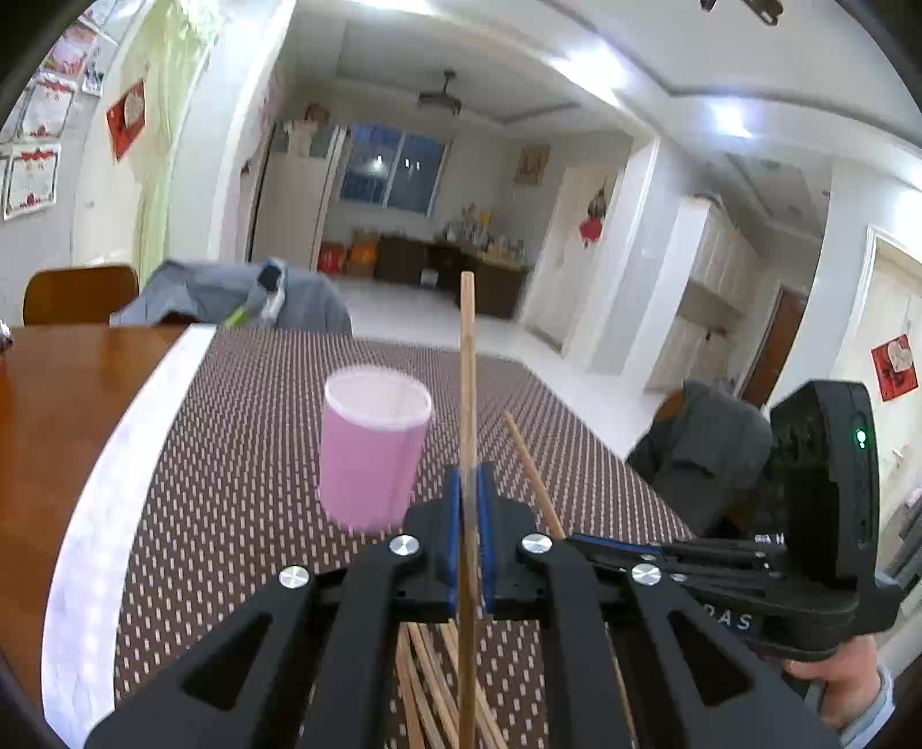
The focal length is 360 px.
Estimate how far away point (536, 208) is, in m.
3.639
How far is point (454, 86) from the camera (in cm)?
279.3
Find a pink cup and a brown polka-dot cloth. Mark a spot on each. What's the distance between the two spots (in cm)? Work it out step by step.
Pink cup: at (356, 503), depth ≈ 23.5 cm
Brown polka-dot cloth: at (231, 510), depth ≈ 21.4 cm
Offset across the image ≈ 10.0 cm
Depth offset = 23.5 - 21.4 = 2.1 cm
Total distance = √(offset across the image² + depth offset²) = √(10.0² + 2.1²) = 10.2 cm
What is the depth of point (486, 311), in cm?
385.2
